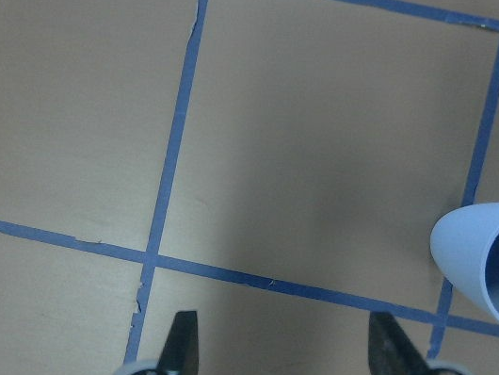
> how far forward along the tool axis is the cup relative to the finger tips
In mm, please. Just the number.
92
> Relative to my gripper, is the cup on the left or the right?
right
